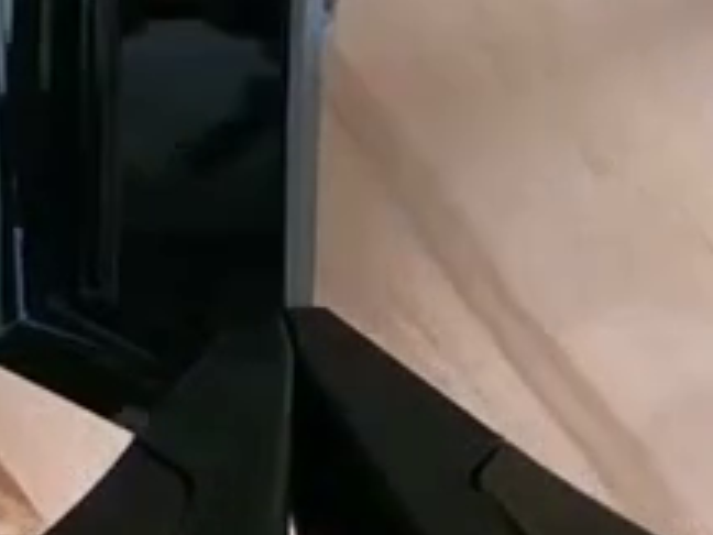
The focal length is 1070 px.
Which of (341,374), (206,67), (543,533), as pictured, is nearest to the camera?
(543,533)

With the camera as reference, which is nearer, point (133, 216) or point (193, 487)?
point (193, 487)

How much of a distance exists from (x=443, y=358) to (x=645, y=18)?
0.220 ft

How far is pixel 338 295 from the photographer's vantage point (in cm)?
19.3

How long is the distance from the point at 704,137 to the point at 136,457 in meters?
0.14

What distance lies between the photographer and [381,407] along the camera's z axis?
0.08m

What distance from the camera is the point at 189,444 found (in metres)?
0.07

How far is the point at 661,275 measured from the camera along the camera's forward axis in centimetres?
19.2

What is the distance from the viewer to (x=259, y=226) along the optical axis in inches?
5.11

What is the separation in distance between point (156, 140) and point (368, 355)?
0.05 meters

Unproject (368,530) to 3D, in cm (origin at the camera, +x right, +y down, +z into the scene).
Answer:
(0.0, 1.8, 7.5)

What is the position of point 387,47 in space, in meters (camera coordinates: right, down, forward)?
(0.005, -0.038, 0.184)

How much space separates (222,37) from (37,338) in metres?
0.04

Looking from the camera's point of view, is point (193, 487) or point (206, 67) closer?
point (193, 487)

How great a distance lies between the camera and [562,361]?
195 mm

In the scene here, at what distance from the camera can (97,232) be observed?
0.445ft

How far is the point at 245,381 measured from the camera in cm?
8.6

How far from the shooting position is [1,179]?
0.13 meters

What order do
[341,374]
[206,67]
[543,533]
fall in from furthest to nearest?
[206,67], [341,374], [543,533]

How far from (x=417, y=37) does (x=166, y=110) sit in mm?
66

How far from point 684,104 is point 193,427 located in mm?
133

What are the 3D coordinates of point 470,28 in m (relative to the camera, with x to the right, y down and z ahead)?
(0.019, -0.041, 0.184)
